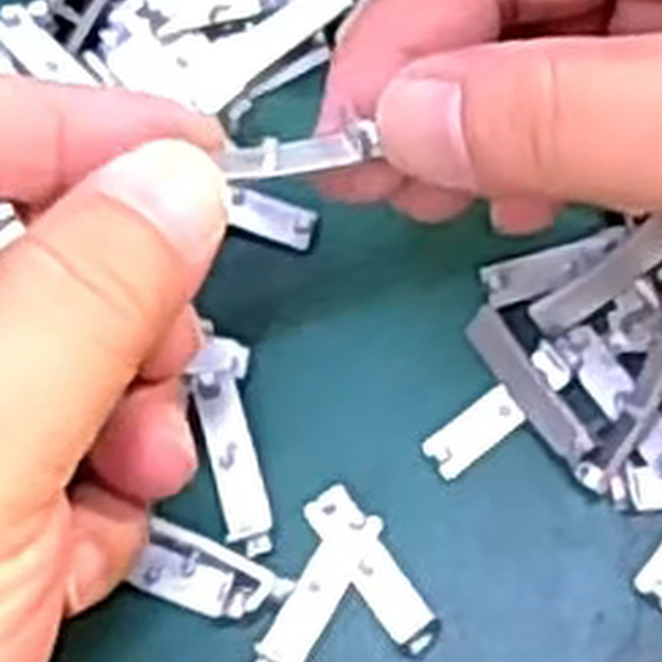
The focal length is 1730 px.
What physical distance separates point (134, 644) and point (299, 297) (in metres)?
0.061

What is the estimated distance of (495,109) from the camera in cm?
22.2

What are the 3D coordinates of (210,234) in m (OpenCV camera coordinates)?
(-0.015, -0.012, 0.221)

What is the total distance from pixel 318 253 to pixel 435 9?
6.1cm

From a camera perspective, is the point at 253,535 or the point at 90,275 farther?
the point at 253,535

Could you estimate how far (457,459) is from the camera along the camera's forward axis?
0.909ft

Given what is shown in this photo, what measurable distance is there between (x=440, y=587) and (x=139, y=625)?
0.153ft

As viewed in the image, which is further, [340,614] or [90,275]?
[340,614]

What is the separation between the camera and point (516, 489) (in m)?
0.276

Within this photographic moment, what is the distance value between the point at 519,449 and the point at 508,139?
0.234 feet

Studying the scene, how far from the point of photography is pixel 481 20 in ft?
0.791

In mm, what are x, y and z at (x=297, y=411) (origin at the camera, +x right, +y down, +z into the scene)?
(-5, 13, 281)

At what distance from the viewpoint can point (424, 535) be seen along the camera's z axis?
0.902ft

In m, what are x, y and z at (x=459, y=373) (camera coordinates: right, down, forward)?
(0.021, 0.007, 0.282)

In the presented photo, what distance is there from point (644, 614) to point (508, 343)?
1.83 inches

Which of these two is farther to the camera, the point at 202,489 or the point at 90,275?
the point at 202,489

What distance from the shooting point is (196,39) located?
291 millimetres

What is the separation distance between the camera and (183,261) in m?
0.218

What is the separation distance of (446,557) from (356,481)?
0.060ft

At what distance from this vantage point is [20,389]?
7.86 inches
